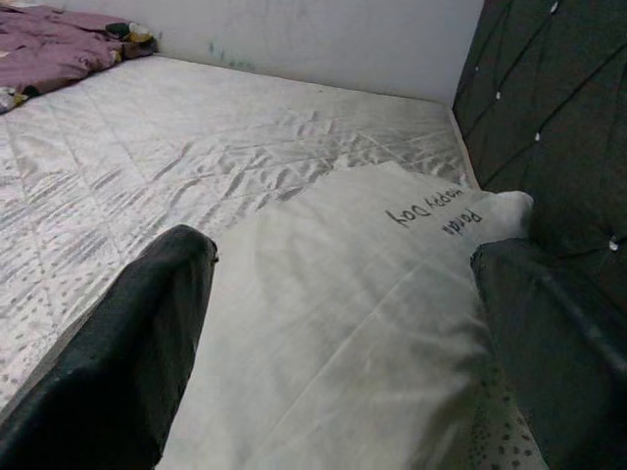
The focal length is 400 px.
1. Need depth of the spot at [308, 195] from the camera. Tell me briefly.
Somewhere near 49.3 centimeters.
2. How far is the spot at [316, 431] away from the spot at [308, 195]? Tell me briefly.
29.0 centimeters
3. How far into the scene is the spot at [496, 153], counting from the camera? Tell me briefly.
Roughly 82.7 centimeters.
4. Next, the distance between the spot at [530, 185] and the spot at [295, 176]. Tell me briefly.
roughly 43.9 centimeters
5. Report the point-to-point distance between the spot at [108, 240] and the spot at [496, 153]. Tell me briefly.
Estimated: 74.7 centimeters.
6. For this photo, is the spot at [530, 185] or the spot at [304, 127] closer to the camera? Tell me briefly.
The spot at [530, 185], it seems.
